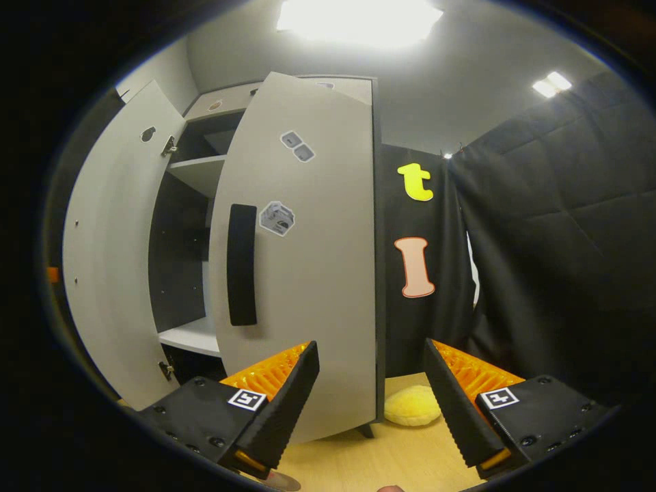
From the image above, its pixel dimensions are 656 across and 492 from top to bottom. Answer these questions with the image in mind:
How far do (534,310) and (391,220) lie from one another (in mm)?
769

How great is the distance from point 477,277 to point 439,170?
2.361ft

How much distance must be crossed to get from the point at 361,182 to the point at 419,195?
0.784 meters

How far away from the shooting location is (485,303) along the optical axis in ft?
2.607

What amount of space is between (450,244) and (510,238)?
318 mm

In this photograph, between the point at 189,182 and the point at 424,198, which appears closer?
the point at 189,182

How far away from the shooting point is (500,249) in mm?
724

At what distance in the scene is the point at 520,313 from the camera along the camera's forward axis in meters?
0.572

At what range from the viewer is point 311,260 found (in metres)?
0.324

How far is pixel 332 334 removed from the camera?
1.050ft

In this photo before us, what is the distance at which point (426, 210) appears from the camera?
39.13 inches

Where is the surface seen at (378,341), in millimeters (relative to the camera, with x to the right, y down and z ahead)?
(80, 185, 334)

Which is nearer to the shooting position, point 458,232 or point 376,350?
point 376,350

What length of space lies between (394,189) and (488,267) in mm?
620

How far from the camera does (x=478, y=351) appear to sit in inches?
28.69

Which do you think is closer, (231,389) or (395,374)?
(231,389)

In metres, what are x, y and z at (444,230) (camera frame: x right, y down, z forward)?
(0.579, -0.092, 0.982)

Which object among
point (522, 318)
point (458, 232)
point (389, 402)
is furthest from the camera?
point (458, 232)

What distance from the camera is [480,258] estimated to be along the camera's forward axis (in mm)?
839

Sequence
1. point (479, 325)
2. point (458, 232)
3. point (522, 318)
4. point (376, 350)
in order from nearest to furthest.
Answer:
point (376, 350) < point (522, 318) < point (479, 325) < point (458, 232)

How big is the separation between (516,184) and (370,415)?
3.410 ft

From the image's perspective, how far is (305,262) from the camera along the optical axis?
32.1cm

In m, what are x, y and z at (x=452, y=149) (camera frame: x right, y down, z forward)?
(0.843, -0.792, 1.227)
